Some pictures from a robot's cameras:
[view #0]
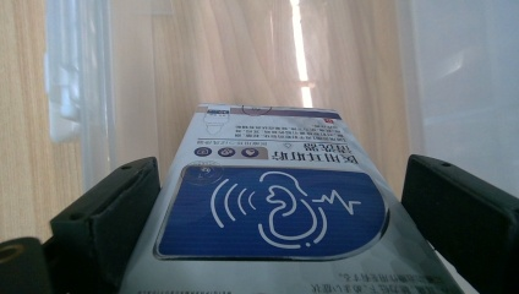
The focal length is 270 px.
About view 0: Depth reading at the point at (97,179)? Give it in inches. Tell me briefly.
Roughly 7.1 inches.
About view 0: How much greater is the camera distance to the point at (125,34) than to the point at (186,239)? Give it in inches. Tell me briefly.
About 4.6 inches.
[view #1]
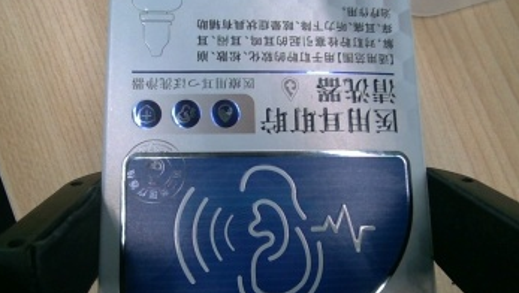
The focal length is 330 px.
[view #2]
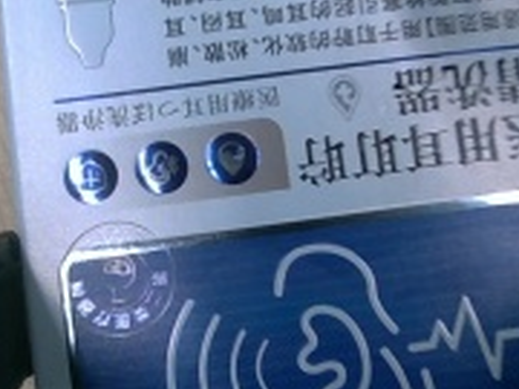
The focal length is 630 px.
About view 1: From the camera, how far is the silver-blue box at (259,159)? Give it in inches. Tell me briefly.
The depth is 3.1 inches.
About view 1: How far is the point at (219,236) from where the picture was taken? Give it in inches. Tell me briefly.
Depth: 2.9 inches.
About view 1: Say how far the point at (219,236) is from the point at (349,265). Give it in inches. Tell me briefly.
Looks like 1.2 inches.
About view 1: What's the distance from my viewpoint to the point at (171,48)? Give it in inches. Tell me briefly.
Looks like 3.1 inches.
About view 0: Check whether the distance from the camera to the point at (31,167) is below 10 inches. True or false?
true
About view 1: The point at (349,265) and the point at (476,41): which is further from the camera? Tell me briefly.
The point at (476,41) is further away.
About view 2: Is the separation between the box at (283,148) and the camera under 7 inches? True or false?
true
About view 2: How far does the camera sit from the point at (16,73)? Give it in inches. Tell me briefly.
I'd estimate 3.7 inches.
